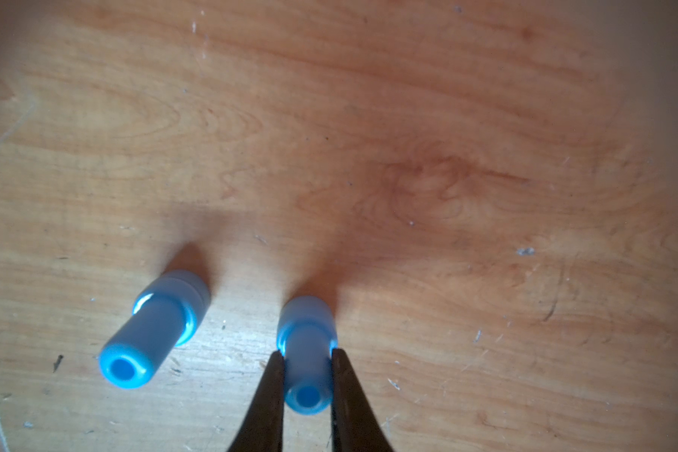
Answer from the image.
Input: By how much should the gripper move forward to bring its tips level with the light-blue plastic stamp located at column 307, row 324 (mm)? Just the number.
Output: 10
